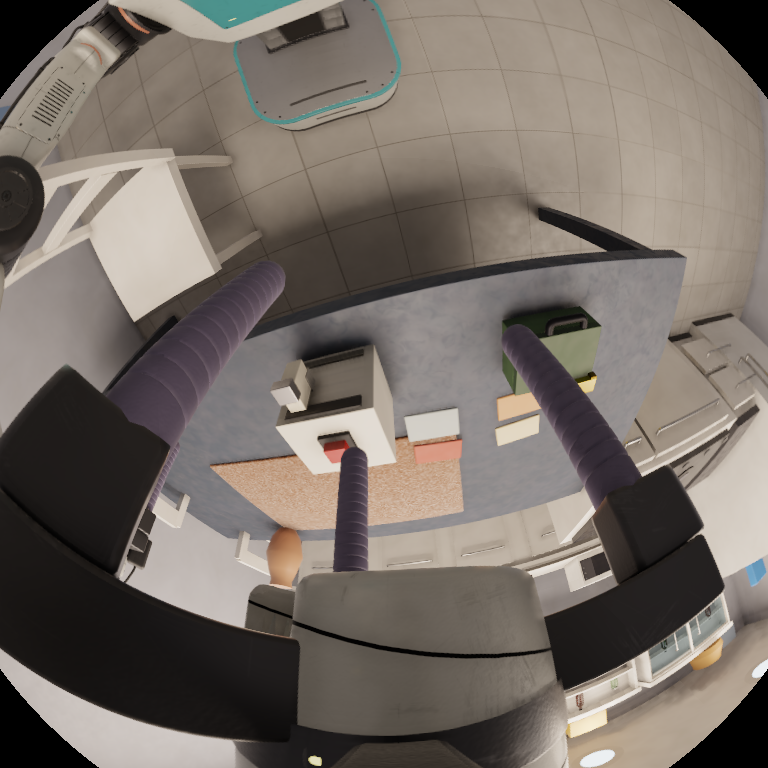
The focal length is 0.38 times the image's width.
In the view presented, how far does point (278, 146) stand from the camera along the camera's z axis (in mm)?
829

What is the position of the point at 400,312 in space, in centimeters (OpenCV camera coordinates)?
(3.2, -13.8, 54.6)

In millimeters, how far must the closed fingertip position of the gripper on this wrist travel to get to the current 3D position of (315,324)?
451

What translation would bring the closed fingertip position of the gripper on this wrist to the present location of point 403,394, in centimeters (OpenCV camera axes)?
(4.8, 3.5, 54.6)

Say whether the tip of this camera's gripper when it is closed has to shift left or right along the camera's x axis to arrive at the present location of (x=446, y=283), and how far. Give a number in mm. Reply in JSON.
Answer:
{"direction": "right", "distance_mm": 118}

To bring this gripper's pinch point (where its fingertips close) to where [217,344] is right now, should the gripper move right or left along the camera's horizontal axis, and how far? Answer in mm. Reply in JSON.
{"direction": "left", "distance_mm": 37}

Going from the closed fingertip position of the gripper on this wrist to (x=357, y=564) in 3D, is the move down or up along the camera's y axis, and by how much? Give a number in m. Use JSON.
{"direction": "down", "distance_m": 0.092}

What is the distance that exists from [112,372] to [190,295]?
649 millimetres

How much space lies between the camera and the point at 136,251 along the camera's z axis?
0.625 m

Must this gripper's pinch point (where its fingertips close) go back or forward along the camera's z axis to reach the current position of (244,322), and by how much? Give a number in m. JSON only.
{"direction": "back", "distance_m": 0.070}

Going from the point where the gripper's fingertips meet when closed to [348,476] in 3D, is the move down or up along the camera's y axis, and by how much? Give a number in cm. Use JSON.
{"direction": "down", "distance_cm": 6.1}

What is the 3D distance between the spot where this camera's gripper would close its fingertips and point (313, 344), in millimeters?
476

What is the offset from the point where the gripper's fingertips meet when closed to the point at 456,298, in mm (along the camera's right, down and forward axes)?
(141, -155, 386)

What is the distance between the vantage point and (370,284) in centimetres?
127.1

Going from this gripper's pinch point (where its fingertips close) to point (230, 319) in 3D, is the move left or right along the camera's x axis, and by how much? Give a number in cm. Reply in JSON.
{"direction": "left", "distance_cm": 3.8}

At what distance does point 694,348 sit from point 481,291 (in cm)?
215.2

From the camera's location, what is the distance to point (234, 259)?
1.141 metres

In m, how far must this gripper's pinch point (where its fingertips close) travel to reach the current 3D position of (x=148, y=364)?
0.109

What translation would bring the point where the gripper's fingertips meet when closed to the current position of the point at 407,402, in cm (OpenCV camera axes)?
(5.9, 5.5, 56.4)

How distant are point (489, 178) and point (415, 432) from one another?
3.511 ft
